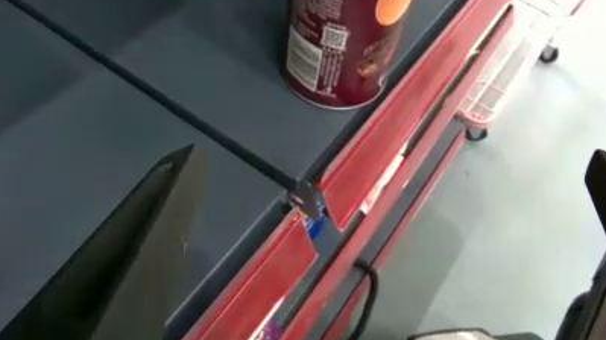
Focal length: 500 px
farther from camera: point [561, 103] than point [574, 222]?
Yes
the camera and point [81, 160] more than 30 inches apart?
No
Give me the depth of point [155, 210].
~4.0 inches
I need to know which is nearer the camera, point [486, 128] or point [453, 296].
Point [453, 296]
